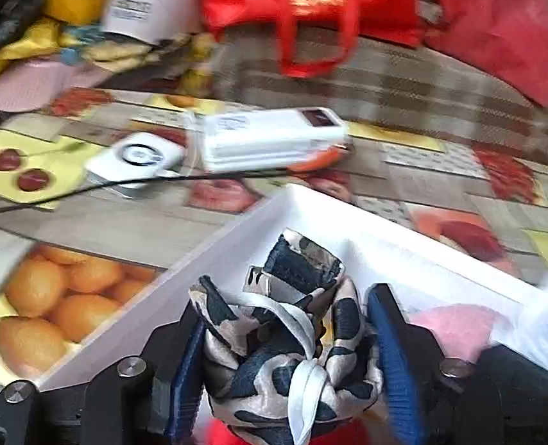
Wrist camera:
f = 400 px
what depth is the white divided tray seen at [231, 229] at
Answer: Depth: 240 mm.
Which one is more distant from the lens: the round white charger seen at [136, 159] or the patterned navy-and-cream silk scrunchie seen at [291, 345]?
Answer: The round white charger is further away.
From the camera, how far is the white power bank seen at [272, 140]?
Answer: Depth: 382 mm.
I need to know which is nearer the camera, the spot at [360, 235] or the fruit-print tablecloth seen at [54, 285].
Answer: The fruit-print tablecloth seen at [54, 285] sits closer.
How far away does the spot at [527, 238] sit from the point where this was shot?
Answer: Around 386 mm.
